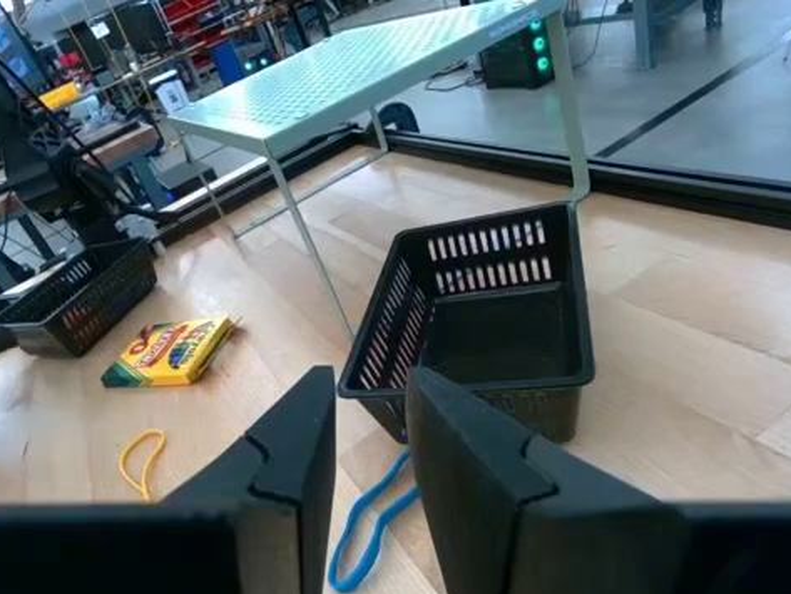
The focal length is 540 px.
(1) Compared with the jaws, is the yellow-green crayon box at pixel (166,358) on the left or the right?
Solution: Left
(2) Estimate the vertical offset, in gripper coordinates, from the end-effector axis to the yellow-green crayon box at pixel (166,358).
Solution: 14.4cm down
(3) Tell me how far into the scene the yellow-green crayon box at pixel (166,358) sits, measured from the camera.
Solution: About 44.0cm
